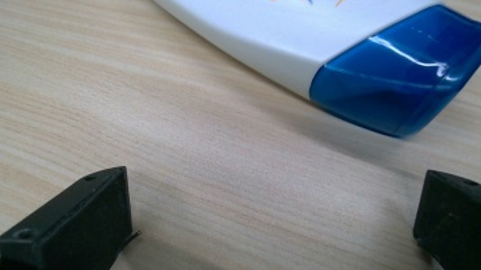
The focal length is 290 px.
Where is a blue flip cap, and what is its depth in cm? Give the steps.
Pixel: (385, 87)
Opposite edges: (383, 30), (434, 117)
Span in the image = √((434 - 383)² + (117 - 30)²) = 101 px
Real span ≈ 3.2 cm
Distance = focal length × real span / span in the image = 290 × 3.2 / 101 = 9.2 cm
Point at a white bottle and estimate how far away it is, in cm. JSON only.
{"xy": [377, 54], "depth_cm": 8.9}
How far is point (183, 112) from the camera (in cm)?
11.6
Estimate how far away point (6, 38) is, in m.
0.134
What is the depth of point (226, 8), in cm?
10.4
